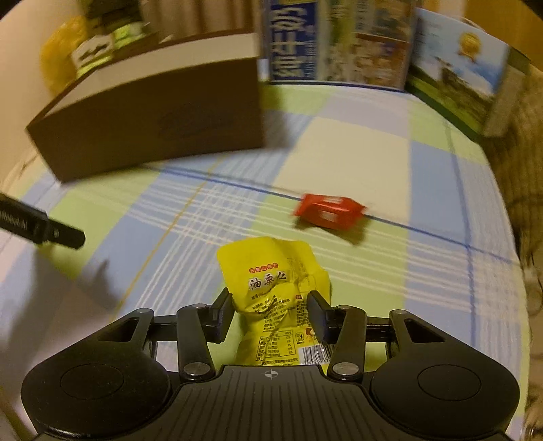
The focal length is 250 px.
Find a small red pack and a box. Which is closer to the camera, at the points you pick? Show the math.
Small red pack: at (329, 212), depth ≈ 20.9 cm
Box: at (338, 42), depth ≈ 34.4 cm
Compare the depths: 20.9 < 34.4
Answer: small red pack
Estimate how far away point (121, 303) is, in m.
0.19
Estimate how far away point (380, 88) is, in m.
0.41
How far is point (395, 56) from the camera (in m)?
0.35
